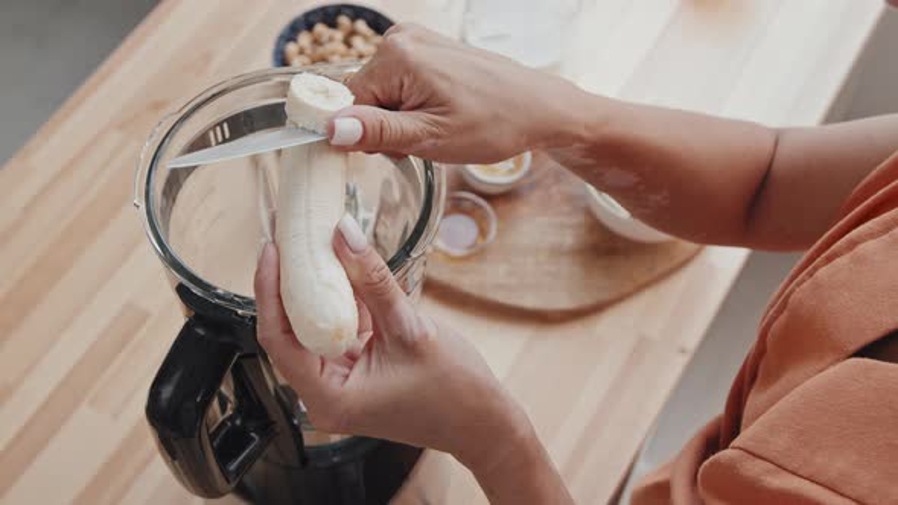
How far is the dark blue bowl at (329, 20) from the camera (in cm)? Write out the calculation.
Edge pixels: (271, 62), (393, 20)
Physical size ≈ 13.7 cm
Size in the image = √((393 − 271)² + (62 − 20)²) = 129 px
Focal length ≈ 850 px
Depth = focal length × physical size ÷ size in the image = 850 × 13.7 ÷ 129 = 90.3 cm
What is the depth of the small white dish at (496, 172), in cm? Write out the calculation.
Edge pixels: (461, 175), (532, 159)
Physical size ≈ 7.3 cm
Size in the image = √((532 − 461)² + (175 − 159)²) = 73 px
Depth = focal length × physical size ÷ size in the image = 850 × 7.3 ÷ 73 = 85.0 cm
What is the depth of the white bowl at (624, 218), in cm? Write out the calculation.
Edge pixels: (585, 184), (671, 241)
Physical size ≈ 9.9 cm
Size in the image = √((671 − 585)² + (241 − 184)²) = 103 px
Depth = focal length × physical size ÷ size in the image = 850 × 9.9 ÷ 103 = 81.7 cm
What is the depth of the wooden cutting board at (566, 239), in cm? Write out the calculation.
Edge pixels: (426, 278), (702, 249)
Physical size ≈ 26.5 cm
Size in the image = √((702 − 426)² + (278 − 249)²) = 278 px
Depth = focal length × physical size ÷ size in the image = 850 × 26.5 ÷ 278 = 81.0 cm
